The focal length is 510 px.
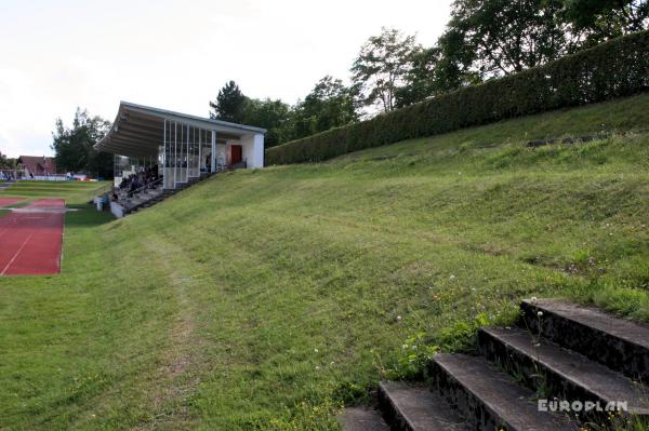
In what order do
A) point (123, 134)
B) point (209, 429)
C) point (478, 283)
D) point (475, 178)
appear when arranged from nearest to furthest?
point (209, 429) → point (478, 283) → point (475, 178) → point (123, 134)

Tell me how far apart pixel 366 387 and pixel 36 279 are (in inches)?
395

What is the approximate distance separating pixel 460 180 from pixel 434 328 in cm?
609

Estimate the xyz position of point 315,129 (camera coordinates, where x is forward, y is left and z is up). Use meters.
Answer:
(60.25, 1.09, 10.28)

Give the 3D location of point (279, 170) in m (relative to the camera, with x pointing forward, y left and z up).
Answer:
(24.39, 2.16, 2.18)

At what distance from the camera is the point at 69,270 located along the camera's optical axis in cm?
1264

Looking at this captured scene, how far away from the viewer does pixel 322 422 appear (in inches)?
149

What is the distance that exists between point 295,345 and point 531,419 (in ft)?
9.44

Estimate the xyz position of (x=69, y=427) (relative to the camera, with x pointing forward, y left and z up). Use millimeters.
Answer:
(4781, 2401, -1998)

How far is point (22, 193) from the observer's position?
58750mm

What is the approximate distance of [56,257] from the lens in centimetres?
1490

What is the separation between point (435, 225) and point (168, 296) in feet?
15.3

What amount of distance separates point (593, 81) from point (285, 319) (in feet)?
44.0

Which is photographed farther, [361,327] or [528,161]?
[528,161]

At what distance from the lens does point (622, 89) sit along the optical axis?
14.2 meters

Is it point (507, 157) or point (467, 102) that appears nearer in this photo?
point (507, 157)

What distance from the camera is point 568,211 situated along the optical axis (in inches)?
266

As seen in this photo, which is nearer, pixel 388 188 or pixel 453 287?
pixel 453 287

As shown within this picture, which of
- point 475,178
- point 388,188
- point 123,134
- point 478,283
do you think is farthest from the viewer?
point 123,134

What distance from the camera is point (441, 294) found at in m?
5.24

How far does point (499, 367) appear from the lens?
147 inches

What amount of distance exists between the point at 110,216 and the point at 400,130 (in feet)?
62.5

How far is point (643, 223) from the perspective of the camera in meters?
5.62
